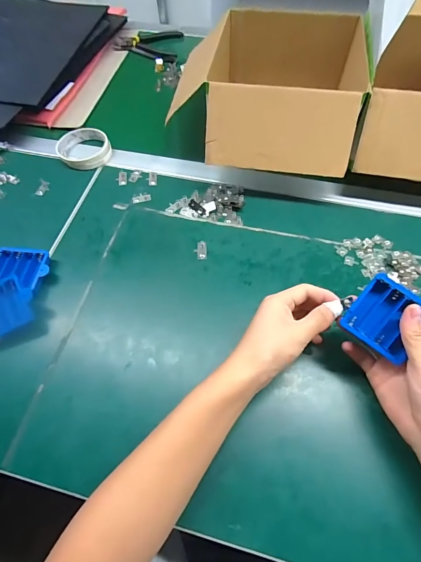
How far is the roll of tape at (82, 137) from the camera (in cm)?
57.2
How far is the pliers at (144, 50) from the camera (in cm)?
74.7
